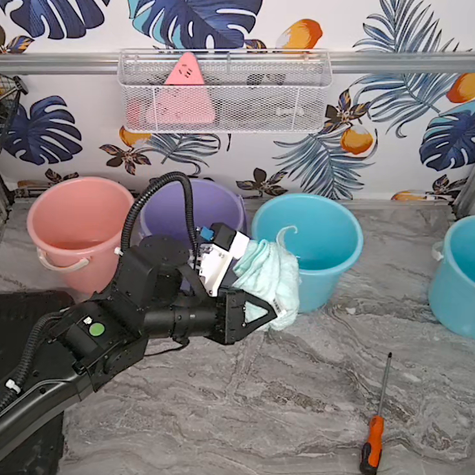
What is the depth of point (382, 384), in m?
0.935
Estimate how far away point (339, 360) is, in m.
0.968
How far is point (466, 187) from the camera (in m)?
1.208
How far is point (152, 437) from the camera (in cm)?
87.3
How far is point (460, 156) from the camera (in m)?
1.175
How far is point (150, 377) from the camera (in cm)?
94.3
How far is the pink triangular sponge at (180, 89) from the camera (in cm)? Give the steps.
Real span: about 13.1 cm
Edge pixels: (180, 53), (180, 125)
Apparent span = 125 - 53 = 72 px
Focal length: about 480 px
Distance = focal length * real span / apparent span = 480 * 13.1 / 72 = 87.3 cm
